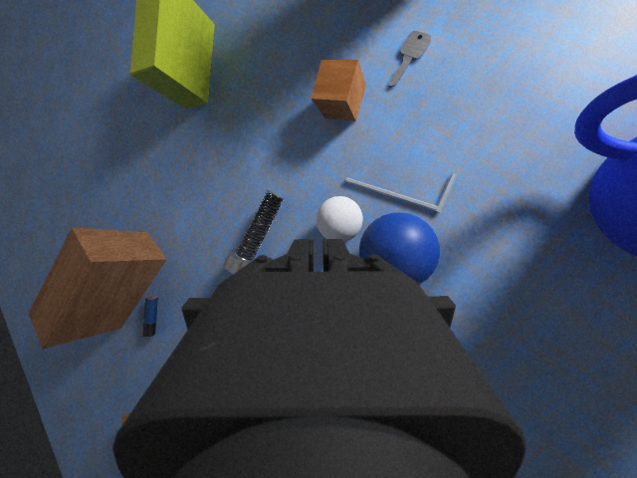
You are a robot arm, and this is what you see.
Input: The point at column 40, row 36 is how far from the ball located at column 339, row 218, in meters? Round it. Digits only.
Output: 0.78
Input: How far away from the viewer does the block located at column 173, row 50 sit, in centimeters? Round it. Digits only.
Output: 25
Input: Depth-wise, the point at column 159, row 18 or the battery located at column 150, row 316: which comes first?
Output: point at column 159, row 18
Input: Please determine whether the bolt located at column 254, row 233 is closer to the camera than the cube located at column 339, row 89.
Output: No
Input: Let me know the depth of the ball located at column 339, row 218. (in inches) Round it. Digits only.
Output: 7
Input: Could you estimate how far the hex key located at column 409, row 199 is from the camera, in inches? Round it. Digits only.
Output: 8
